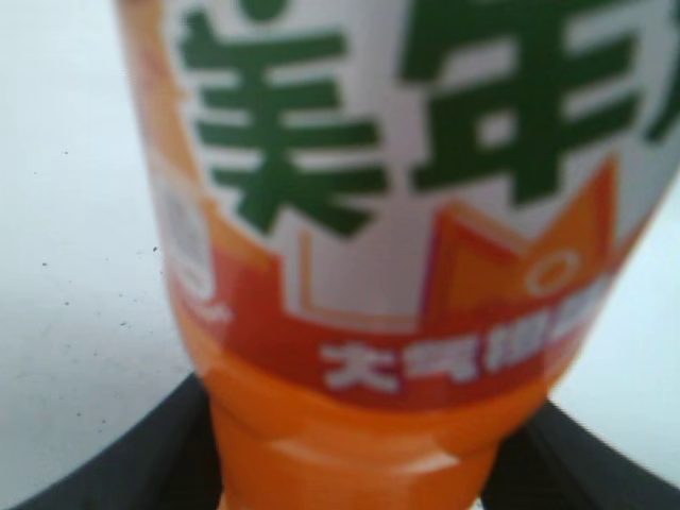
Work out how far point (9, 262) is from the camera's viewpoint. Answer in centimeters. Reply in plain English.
The depth of point (9, 262) is 21.0 centimeters.
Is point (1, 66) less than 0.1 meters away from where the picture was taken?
no
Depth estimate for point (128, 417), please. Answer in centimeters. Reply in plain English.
Measured from the camera, point (128, 417) is 17.5 centimeters away.
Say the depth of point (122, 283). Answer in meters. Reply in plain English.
The estimated depth of point (122, 283) from the camera is 0.207 meters.
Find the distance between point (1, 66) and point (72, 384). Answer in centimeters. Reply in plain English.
Straight-line distance, point (1, 66) to point (72, 384): 16.3 centimeters.
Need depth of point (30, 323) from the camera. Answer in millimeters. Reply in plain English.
From the lens, point (30, 323) is about 195 millimeters away.
